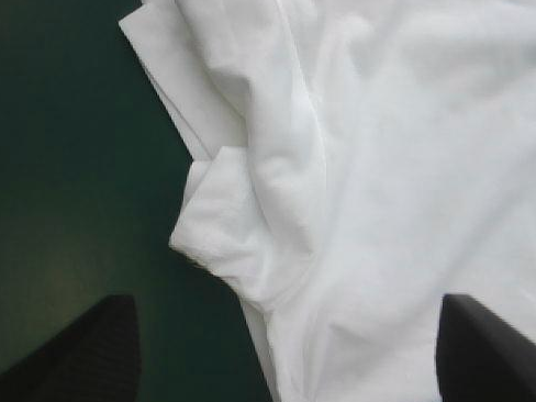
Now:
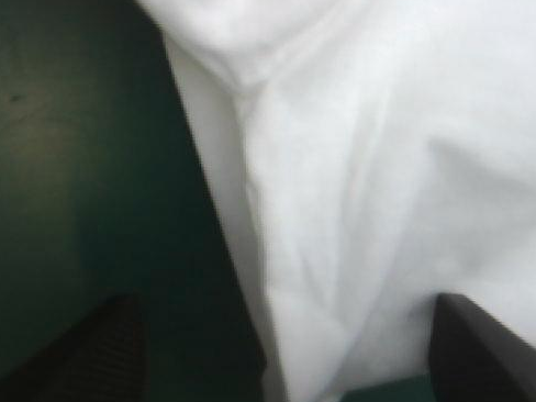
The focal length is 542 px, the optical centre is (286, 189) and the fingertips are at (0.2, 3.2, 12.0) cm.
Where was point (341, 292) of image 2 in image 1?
[304, 387]
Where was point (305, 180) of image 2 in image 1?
[289, 344]
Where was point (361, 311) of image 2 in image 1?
[312, 394]
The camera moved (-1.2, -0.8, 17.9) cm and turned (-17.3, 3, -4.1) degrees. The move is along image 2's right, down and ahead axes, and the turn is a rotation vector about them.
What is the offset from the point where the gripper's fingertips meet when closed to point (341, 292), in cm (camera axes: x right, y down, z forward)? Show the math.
Same point in image 1: (304, 387)
Lens distortion: small
With the camera's turn undone = (304, 387) rotated by (17.3, -3, 4.1) degrees = (268, 215)
Shift in y = 215 - 292 = -77 px
Pixels from centre = 215 - 189 = 26 px
Depth = (focal length * move down - pixels from centre * move ahead) / shift = (542 * (-0.8) - 26 * 17.9) / (-77) = (-433.6 - 465.4) / (-77) = -899 / (-77) = 11.7 cm
Right of the camera = (x - centre x) * depth / focal length = (341 - 286) * 11.7 / 542 = 1.2 cm
Down from the camera = (y - centre y) * depth / focal length = (292 - 189) * 11.7 / 542 = 2.2 cm
Offset = (right, down, depth) - fingertips = (1.2, 2.2, 11.7) - (0.2, 3.2, 12.0) = (1.0, -1.0, -0.3) cm
Is that point where the fingertips would close? yes
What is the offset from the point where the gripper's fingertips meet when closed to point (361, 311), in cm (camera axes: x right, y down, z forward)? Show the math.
Same point in image 1: (312, 394)
Lens distortion: small
With the camera's turn undone = (312, 394) rotated by (17.3, -3, 4.1) degrees = (275, 222)
Shift in y = 222 - 311 = -89 px
Pixels from centre = 222 - 189 = 33 px
Depth = (focal length * move down - pixels from centre * move ahead) / shift = (542 * (-0.8) - 33 * 17.9) / (-89) = (-433.6 - 590.7) / (-89) = -1024.3 / (-89) = 11.5 cm
Right of the camera = (x - centre x) * depth / focal length = (361 - 286) * 11.5 / 542 = 1.6 cm
Down from the camera = (y - centre y) * depth / focal length = (311 - 189) * 11.5 / 542 = 2.6 cm
Offset = (right, down, depth) - fingertips = (1.6, 2.6, 11.5) - (0.2, 3.2, 12.0) = (1.4, -0.6, -0.5) cm
Is that point where the fingertips would close? yes
